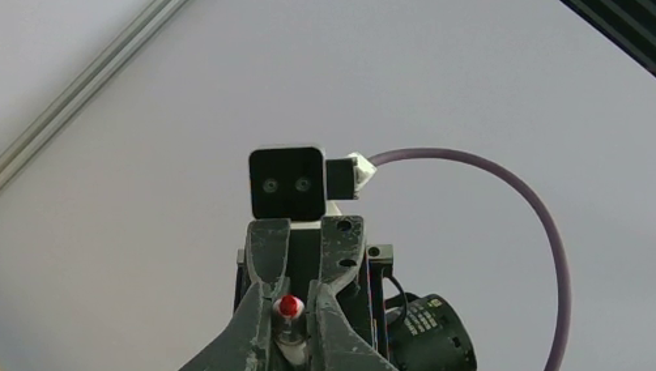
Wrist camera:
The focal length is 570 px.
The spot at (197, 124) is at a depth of 85.2 cm.
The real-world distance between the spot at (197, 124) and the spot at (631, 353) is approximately 68.5 cm.
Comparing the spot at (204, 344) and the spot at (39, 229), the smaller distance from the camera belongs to the spot at (204, 344).
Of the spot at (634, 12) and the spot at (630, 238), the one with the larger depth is the spot at (634, 12).
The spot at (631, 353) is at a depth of 76.0 cm.
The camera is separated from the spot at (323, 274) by 23.2 cm.
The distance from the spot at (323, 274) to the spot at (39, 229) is 75.9 cm.
